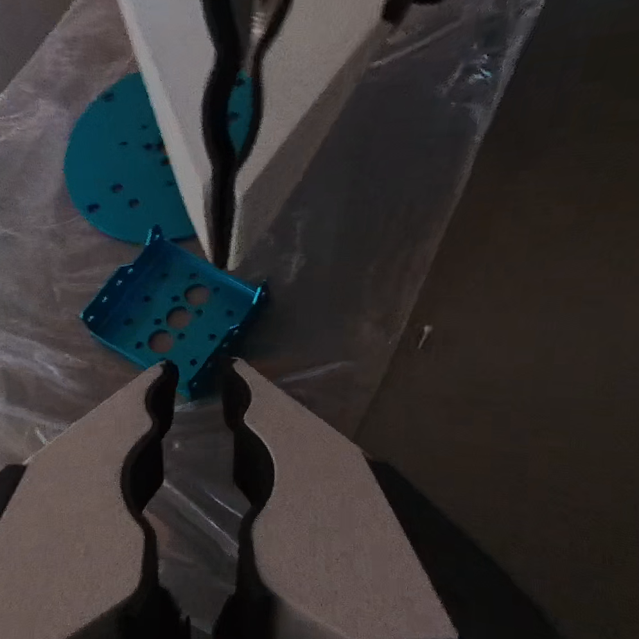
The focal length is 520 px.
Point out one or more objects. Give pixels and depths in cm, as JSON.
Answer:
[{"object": "teal round disc", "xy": [123, 171], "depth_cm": 19.2}, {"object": "small blue U-shaped bracket", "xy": [176, 317], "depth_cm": 16.7}, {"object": "grey table", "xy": [623, 397], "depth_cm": 16.1}]

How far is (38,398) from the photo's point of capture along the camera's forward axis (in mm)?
151

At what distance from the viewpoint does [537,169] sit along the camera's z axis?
0.19m

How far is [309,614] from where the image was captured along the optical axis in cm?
6.4

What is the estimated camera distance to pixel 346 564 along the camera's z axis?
0.240 feet

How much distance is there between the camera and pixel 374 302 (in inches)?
6.76

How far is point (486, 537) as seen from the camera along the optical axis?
14.1 centimetres

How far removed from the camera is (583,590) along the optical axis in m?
0.14

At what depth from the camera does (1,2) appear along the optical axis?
0.23 meters
